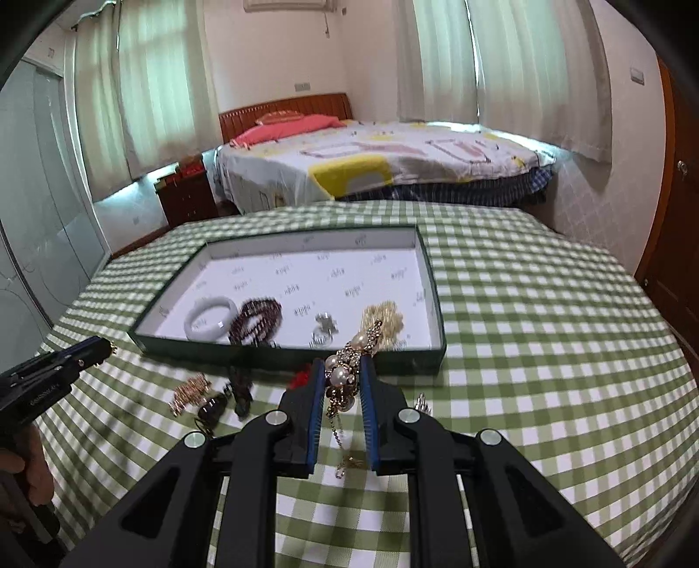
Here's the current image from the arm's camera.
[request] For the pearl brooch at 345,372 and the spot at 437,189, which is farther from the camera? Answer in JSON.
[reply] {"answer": "spot at 437,189"}
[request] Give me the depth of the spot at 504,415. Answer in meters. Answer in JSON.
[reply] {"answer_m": 0.163}
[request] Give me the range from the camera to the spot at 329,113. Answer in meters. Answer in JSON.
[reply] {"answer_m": 2.326}
